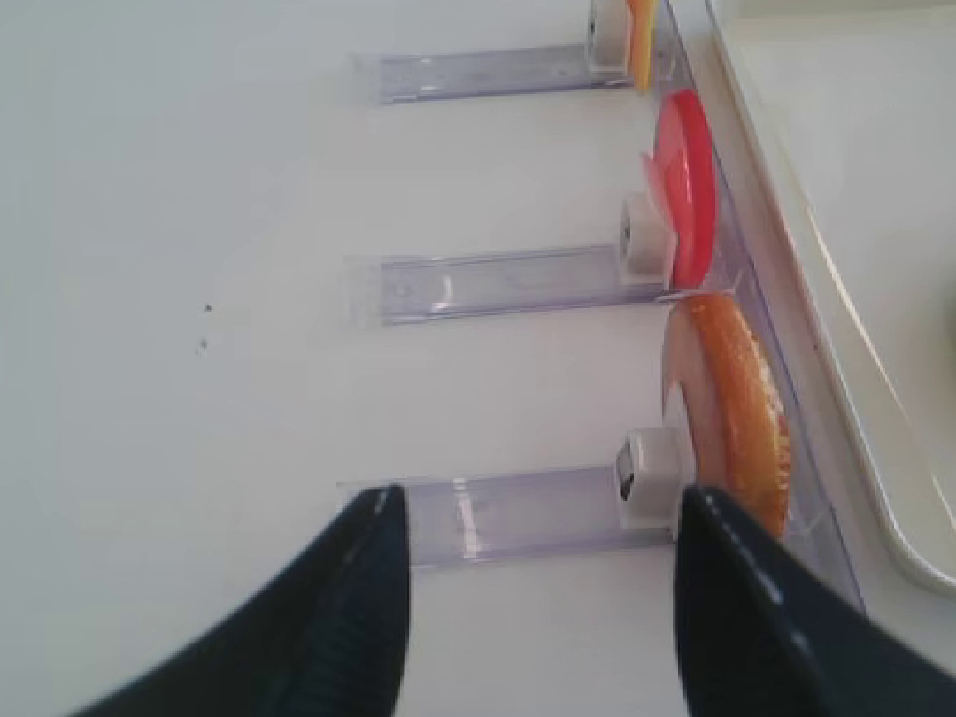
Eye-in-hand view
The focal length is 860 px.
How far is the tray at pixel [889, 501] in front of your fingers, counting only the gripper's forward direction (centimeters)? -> approx. 16.6cm
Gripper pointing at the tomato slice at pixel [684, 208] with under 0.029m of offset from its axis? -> no
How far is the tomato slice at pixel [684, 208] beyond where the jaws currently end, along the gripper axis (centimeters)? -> approx. 23.5cm
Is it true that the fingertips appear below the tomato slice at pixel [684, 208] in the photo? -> yes
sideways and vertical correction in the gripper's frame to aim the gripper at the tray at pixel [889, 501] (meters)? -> 0.128m right, 0.105m down
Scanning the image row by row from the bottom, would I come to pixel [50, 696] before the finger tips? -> yes
